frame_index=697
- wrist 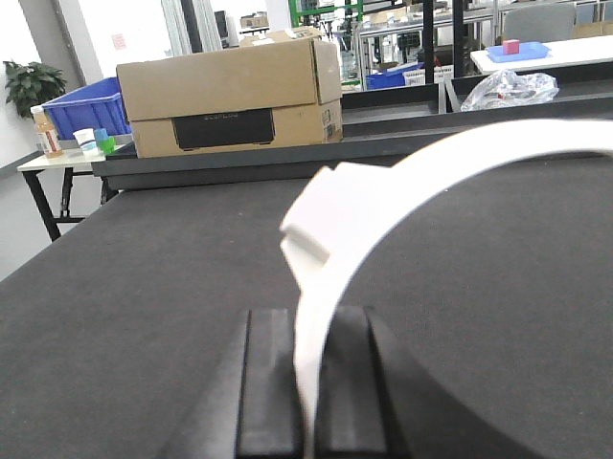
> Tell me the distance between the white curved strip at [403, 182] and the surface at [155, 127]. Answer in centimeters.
About 108.1 centimetres.
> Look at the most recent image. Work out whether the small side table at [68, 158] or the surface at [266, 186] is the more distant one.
The small side table at [68, 158].
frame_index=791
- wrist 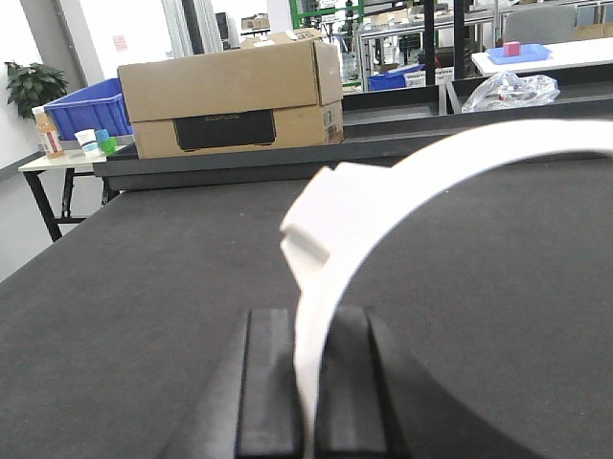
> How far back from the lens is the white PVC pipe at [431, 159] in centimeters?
About 9.6 centimetres.
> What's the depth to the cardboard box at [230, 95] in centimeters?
About 102.4 centimetres.
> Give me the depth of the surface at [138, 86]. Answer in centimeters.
About 106.3 centimetres.
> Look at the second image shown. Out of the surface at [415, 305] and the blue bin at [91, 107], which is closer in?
The surface at [415, 305].
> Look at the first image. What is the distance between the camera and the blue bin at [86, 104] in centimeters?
About 171.3 centimetres.
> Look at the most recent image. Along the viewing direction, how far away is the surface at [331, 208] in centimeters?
About 9.9 centimetres.
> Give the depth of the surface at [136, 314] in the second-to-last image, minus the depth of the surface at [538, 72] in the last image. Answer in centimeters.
-102.6 centimetres.
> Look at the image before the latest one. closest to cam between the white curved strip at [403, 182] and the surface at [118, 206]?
The white curved strip at [403, 182].
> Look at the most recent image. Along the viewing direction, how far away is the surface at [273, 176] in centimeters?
About 106.3 centimetres.
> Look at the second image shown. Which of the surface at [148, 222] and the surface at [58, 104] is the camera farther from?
The surface at [58, 104].
